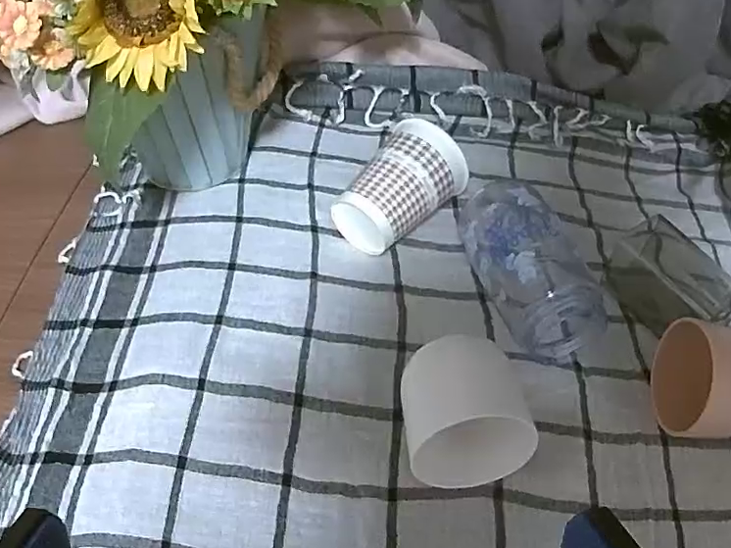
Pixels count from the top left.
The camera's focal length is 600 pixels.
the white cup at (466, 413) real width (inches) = 2.5
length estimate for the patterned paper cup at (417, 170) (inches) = 4.4
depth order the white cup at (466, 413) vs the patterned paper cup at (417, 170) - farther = patterned paper cup
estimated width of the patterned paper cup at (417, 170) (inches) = 2.3
